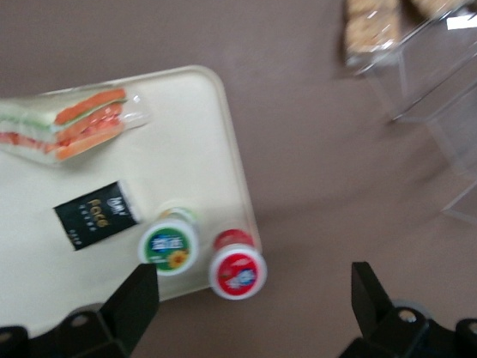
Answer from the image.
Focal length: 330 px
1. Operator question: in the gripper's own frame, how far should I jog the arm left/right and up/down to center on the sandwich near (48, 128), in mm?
It's 191 mm left and 57 mm up.
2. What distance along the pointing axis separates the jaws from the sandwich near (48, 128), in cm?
13.8 cm from the fingertips.
